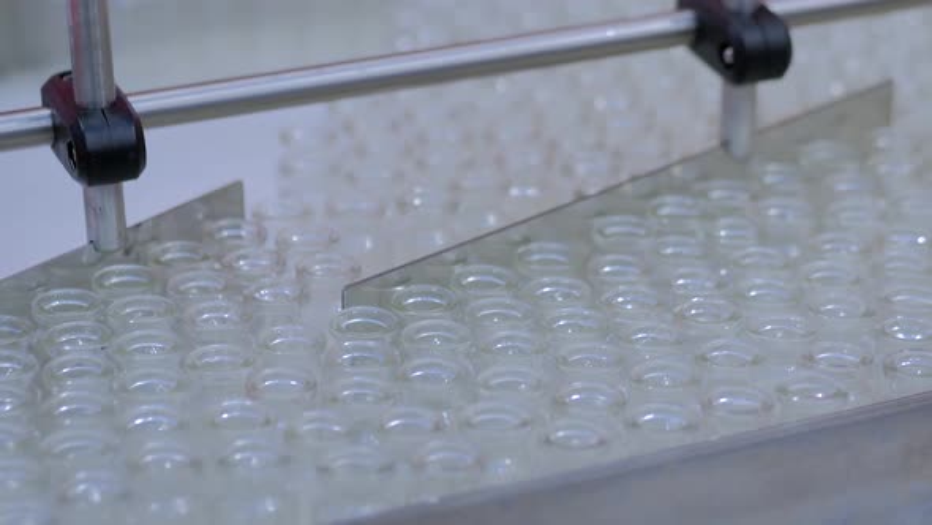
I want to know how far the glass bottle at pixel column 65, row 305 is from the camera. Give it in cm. 68.0 centimetres
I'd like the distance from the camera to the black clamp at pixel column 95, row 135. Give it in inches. 25.6 inches
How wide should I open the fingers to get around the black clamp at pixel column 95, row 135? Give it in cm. 2.9 centimetres
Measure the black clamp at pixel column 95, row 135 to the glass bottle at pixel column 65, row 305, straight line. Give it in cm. 6.2 centimetres
